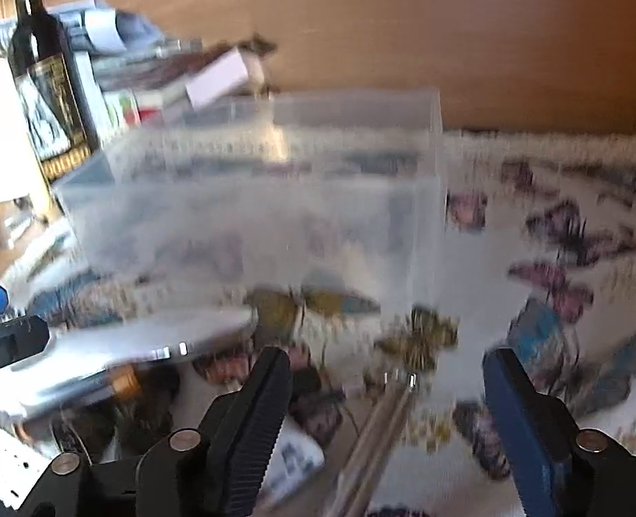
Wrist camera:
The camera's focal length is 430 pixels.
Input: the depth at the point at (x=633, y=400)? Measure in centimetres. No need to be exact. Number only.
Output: 13
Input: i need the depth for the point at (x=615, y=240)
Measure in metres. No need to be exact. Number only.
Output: 0.24
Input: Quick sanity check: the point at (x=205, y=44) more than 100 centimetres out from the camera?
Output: No
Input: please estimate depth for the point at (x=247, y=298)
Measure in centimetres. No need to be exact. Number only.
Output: 25
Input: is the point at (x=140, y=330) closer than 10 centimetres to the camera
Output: No
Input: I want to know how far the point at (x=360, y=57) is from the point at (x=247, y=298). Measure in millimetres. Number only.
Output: 311
